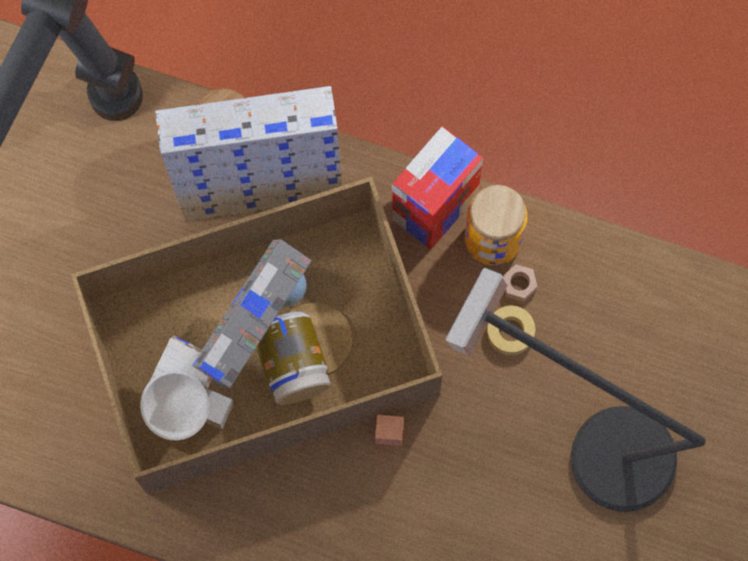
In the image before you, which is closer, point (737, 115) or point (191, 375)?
point (191, 375)

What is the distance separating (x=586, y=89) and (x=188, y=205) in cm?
105.8

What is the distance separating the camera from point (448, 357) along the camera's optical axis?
256.2 centimetres

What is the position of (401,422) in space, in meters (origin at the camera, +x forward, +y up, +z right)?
(2.503, -0.173, 0.034)

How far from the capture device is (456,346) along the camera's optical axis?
219.8 cm

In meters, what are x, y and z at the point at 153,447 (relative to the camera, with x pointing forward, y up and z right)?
(2.535, -0.205, -0.271)

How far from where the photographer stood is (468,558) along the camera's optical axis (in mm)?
2499

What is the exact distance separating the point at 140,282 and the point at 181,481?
25.7 centimetres

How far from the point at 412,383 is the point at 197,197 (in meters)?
0.354

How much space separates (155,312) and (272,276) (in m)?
0.201

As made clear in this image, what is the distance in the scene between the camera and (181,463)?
7.927 feet

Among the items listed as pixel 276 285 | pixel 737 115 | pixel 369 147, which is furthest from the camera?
pixel 737 115

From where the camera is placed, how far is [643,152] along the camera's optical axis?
3373 millimetres

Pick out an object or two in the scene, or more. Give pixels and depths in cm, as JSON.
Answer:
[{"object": "cube", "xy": [218, 409], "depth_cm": 251.1}, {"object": "jar", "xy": [293, 359], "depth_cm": 247.9}]

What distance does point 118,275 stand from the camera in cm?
252.1

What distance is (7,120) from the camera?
2236 millimetres

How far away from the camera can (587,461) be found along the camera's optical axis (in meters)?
2.509
